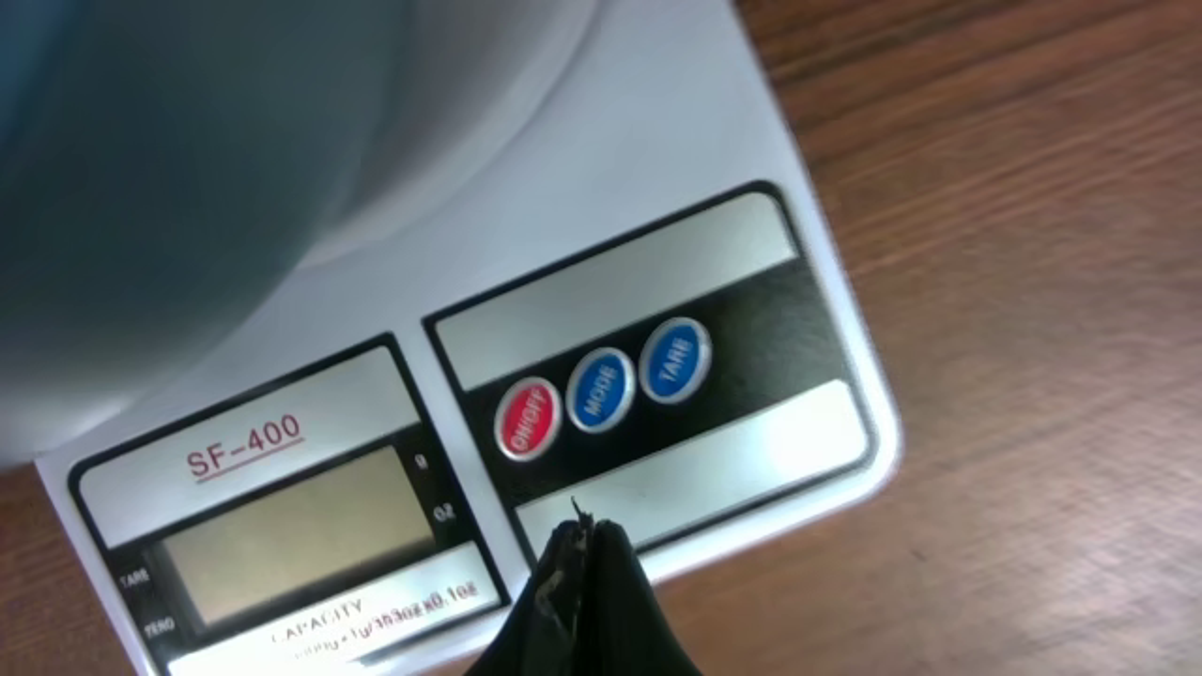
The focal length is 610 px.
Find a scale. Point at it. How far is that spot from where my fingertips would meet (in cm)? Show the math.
Where the fingertips would meet: pixel (596, 554), depth: about 9.5 cm
Scale: pixel (590, 346), depth: about 11.1 cm
Forward = object depth - fingertip depth = 11.1 - 9.5 = 1.6 cm
Right of the fingertips: about -0.1 cm
Down from the fingertips: about -3.2 cm
Total distance = sqrt(forward^2 + right^2 + down^2) = sqrt(1.6^2 + (-0.1)^2 + (-3.2)^2) = 3.6 cm
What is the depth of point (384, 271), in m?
0.111
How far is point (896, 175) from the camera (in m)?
0.129
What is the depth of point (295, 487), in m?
0.113
